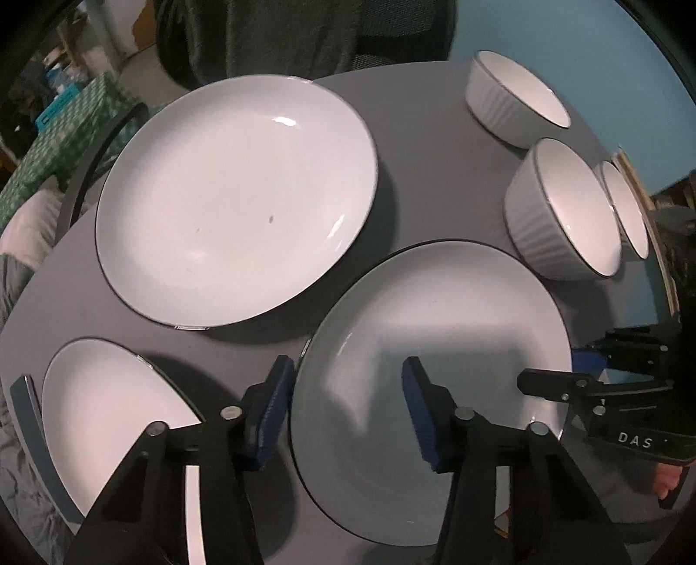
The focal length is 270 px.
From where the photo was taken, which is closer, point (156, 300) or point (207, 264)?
point (156, 300)

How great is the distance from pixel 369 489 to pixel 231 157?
0.23 meters

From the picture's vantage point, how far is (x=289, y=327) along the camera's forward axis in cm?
14.3

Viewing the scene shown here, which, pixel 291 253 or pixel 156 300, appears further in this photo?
pixel 291 253

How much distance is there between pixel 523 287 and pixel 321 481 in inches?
6.39

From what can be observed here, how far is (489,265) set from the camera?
141mm

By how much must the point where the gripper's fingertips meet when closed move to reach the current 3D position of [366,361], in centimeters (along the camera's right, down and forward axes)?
(1.1, 0.2, 0.9)

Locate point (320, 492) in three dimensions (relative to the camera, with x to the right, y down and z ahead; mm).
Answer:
(-14, 106, 111)

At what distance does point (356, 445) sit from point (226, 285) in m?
0.11

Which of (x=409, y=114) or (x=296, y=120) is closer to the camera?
(x=296, y=120)

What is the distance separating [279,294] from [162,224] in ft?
0.30

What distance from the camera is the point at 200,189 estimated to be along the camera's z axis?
14.3 cm

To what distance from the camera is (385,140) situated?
0.579 feet

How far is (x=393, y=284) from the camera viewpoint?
14.0cm

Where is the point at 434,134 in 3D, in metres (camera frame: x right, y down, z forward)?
(0.073, -0.132, 0.186)

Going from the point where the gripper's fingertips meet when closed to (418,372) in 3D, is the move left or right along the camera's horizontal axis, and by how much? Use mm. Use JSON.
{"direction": "right", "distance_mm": 28}

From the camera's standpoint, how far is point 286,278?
130 millimetres

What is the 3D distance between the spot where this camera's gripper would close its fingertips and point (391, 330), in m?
0.03

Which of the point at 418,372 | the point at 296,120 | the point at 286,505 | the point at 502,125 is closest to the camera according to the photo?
the point at 418,372

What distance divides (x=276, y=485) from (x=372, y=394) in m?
0.08

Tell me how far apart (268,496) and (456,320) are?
157 mm

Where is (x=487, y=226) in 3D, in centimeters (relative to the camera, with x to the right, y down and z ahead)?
(10.4, -4.9, 17.4)

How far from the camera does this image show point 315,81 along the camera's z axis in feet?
0.60

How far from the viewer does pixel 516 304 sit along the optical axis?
0.474ft

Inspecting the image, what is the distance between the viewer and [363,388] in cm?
13.7

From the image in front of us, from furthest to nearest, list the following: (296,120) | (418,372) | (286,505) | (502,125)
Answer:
(502,125), (296,120), (286,505), (418,372)

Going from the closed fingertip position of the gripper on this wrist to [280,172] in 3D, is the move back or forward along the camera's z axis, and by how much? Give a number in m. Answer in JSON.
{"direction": "forward", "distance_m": 0.022}
